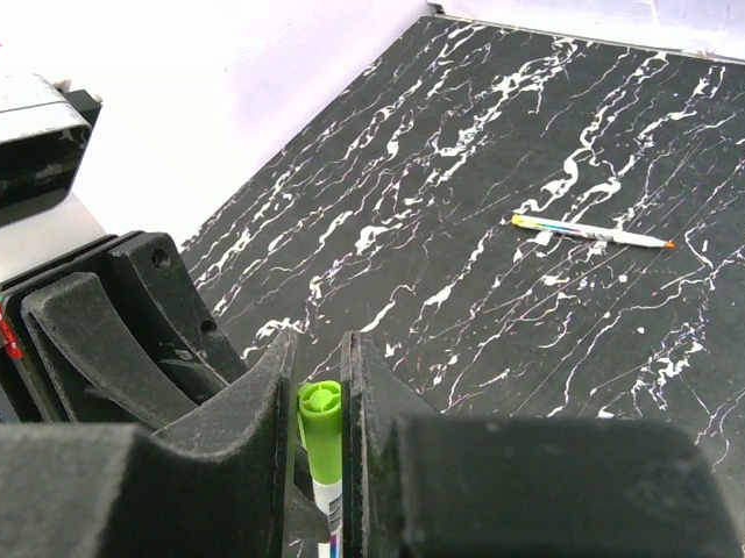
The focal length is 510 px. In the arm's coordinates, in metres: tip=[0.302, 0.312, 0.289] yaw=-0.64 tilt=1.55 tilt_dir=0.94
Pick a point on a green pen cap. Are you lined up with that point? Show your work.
Green pen cap: at (320, 400)
Where the gripper would land if lowered straight down: (511, 531)
Offset right in the picture ~ 0.001 m
Offset up in the picture ~ -0.022 m, after correcting for the viewing angle (in raw pixels, the point is above the landing spot)
Picture right, in the arm's axes = (cos(yaw), sin(yaw)) = (cos(-0.64), sin(-0.64)) = (0.802, -0.597)
Picture up, in the arm's axes = (-sin(yaw), cos(yaw)) = (0.597, 0.802)
Move = offset right * picture right + offset up * picture up = 0.001 * (0.802, -0.597) + (-0.022) * (0.597, 0.802) = (-0.012, -0.018) m
Target = tip + move = (0.302, 0.312) + (-0.012, -0.018) = (0.290, 0.294) m
Length of the move = sqrt((-0.012)**2 + (-0.018)**2) = 0.022 m
Lined up (within 0.02 m)? 0.022 >= 0.02, so no
